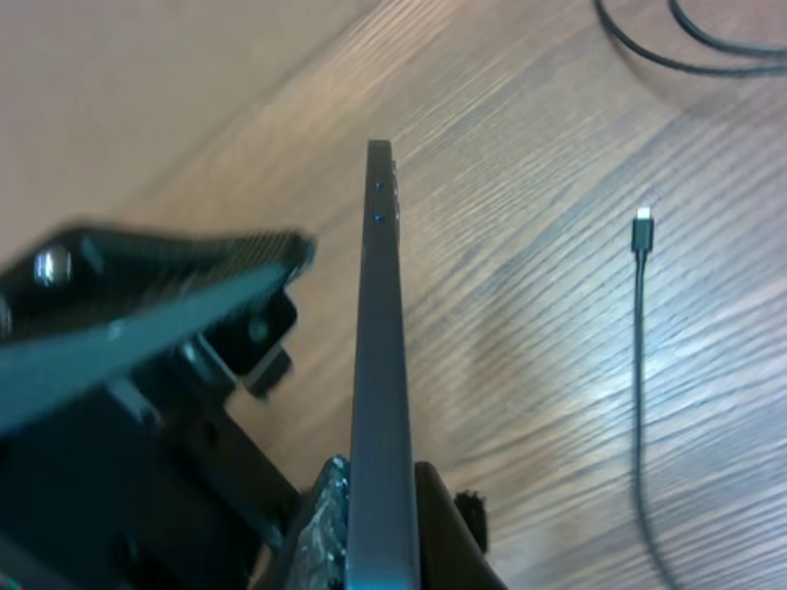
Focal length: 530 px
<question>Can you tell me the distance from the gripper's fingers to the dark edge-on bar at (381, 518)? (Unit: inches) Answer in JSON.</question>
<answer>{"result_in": 1.2}</answer>
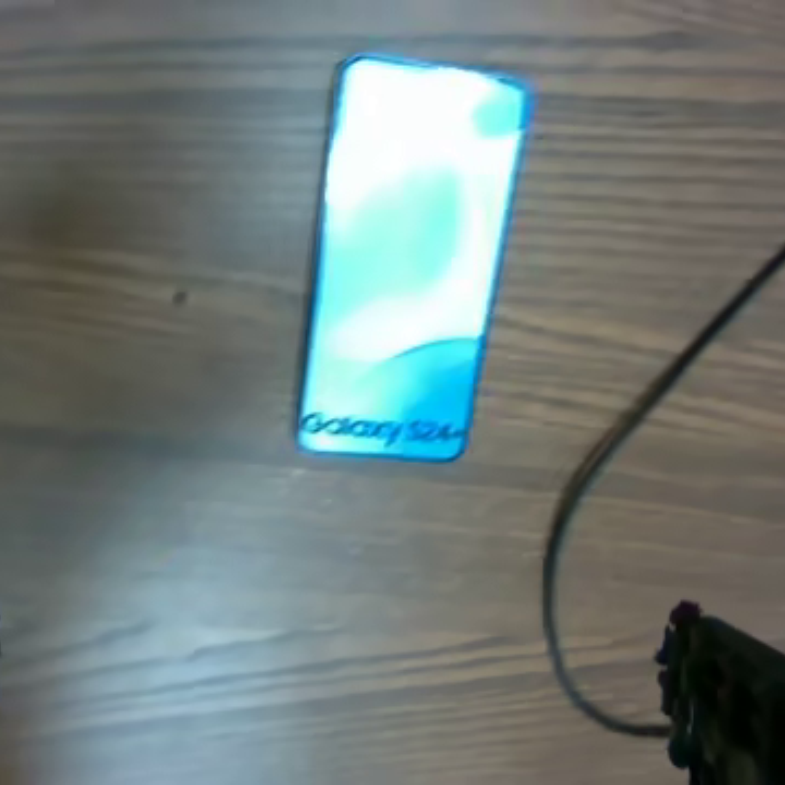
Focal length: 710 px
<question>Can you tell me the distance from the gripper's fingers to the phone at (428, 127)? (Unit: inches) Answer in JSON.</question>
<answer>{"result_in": 8.7}</answer>
